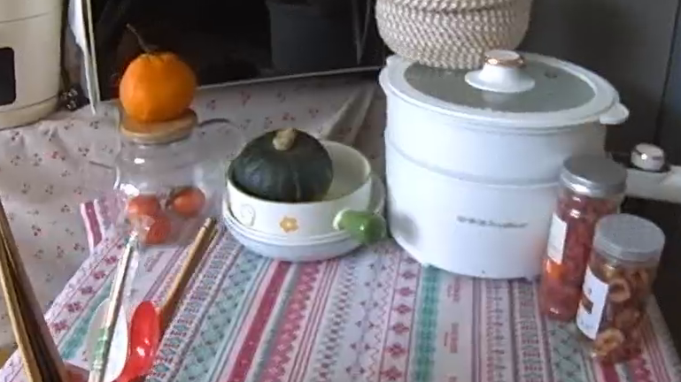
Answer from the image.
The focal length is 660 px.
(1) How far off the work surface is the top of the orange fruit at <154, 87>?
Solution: 203 millimetres
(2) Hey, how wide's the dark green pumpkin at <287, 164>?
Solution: 105 millimetres
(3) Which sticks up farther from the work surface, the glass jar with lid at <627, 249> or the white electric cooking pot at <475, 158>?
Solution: The white electric cooking pot
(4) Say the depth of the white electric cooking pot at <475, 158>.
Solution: 574 millimetres
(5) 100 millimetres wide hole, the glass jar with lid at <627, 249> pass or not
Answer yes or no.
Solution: Yes
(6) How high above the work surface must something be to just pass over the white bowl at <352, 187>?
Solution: 90 millimetres
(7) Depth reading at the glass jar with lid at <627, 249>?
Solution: 501 millimetres
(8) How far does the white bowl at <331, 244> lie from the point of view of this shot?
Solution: 649 millimetres
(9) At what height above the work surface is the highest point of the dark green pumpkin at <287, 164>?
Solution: 121 millimetres
